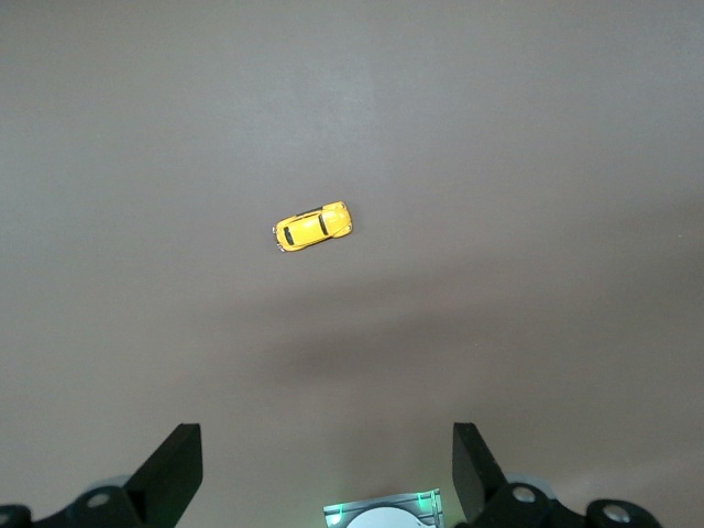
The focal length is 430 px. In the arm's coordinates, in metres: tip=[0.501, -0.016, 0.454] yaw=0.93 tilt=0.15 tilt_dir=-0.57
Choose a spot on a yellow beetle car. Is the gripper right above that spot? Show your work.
Yellow beetle car: pixel (309, 228)
Spot straight below the gripper: (344, 237)
Gap right in the image ≈ -0.047 m
Gap up in the image ≈ 0.019 m
Image right, in the arm's axes = (cos(yaw), sin(yaw)) = (cos(0.93), sin(0.93)) = (0.598, 0.802)
Image up, in the arm's axes = (-sin(yaw), cos(yaw)) = (-0.802, 0.598)
Move = gap right × image right + gap up × image up = -0.047 × (0.598, 0.802) + 0.019 × (-0.802, 0.598) = (-0.043, -0.026) m
Goal = tip + move = (0.501, -0.016) + (-0.043, -0.026) = (0.458, -0.042) m
Distance to move = √((-0.043)² + (-0.026)²) = 0.050 m
Lined up (within 0.02 m)? 0.050 ≥ 0.02, so no
